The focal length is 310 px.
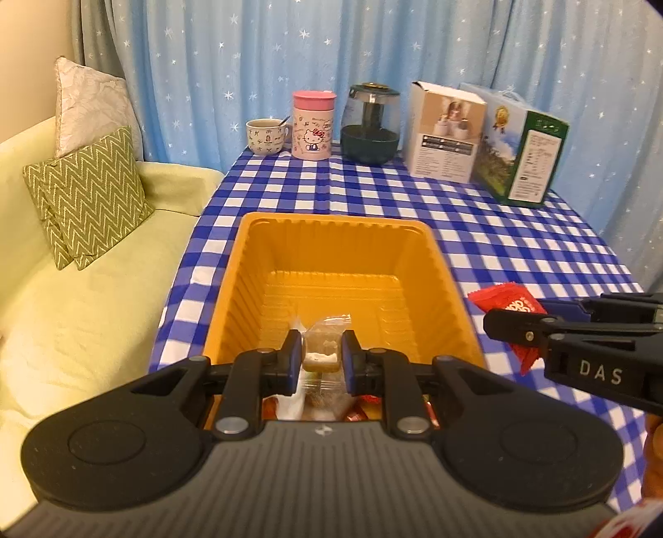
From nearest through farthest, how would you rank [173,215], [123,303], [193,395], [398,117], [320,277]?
[193,395]
[320,277]
[398,117]
[123,303]
[173,215]

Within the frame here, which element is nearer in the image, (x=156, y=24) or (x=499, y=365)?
(x=499, y=365)

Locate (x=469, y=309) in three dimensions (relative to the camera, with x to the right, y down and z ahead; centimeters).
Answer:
(17.3, 5.6, 33.4)

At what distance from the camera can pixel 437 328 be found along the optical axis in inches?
10.55

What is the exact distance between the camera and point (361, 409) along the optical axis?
22.9 cm

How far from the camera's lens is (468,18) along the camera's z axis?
1.645ft

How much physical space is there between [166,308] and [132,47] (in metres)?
1.109

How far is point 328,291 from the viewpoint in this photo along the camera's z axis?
343mm

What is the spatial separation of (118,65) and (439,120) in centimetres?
126.4

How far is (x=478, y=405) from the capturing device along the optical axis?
62 mm

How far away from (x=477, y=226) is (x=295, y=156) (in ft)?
1.265

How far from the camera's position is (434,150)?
553 mm

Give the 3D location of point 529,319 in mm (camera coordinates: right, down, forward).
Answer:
(108, 30, 134)

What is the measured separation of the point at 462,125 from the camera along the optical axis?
20.13 inches

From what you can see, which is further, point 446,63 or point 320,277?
point 446,63

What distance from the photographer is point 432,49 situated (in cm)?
65.7

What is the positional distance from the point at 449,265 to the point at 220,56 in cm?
89.7

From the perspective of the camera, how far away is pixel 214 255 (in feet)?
1.222

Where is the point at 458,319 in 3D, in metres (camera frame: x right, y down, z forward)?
(0.115, 0.049, 0.243)

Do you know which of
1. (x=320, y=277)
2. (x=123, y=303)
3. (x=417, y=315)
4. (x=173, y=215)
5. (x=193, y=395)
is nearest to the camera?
(x=193, y=395)

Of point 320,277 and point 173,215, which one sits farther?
point 173,215

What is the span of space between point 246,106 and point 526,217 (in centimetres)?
85.4

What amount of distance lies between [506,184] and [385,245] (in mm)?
347
